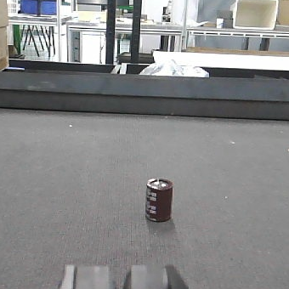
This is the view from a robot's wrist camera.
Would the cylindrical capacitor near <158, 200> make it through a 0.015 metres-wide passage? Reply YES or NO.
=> NO
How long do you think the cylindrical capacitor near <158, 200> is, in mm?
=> 49 millimetres
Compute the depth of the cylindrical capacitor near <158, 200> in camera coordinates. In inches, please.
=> 18.1 inches
